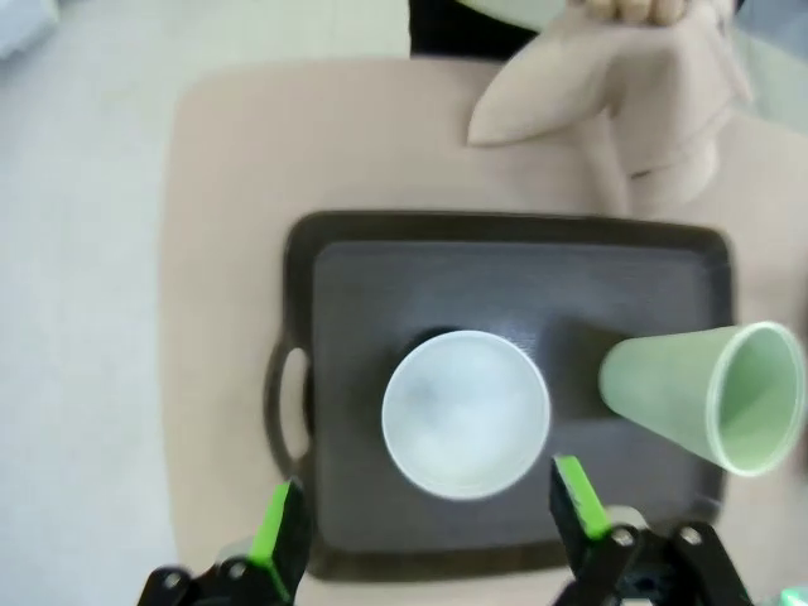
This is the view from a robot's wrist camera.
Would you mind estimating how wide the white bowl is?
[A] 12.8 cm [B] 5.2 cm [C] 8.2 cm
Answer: A
